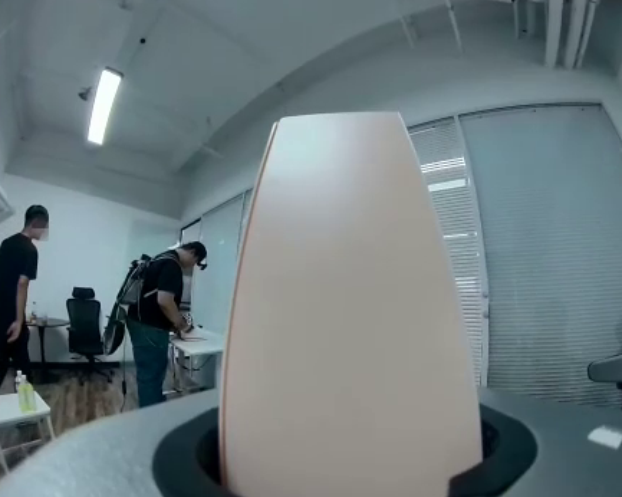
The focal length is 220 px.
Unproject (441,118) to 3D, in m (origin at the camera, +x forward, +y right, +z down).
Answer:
(1.242, 0.858, -0.939)

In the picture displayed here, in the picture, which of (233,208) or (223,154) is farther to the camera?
(223,154)

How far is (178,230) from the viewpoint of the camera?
12.758ft

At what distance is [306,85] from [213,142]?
1.834 meters

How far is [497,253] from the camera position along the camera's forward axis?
888 millimetres

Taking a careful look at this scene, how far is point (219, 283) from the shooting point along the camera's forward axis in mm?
2520

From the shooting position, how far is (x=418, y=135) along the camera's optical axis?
135.0 cm

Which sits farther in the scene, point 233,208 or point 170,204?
point 170,204

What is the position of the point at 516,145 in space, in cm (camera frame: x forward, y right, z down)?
(91.4, 119.3, -68.1)

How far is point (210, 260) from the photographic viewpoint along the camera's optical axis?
2792mm

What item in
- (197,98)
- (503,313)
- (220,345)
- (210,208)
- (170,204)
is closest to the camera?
(503,313)

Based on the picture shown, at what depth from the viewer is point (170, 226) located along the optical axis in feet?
12.382

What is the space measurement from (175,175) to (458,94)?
4.574 metres

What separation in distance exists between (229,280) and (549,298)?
106.47 inches

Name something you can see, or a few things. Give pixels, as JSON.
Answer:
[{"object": "board", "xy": [352, 372]}]

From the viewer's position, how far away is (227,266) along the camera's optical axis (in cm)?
246.7

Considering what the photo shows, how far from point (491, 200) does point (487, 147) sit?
378 mm

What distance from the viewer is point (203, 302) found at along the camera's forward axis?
8.900 ft
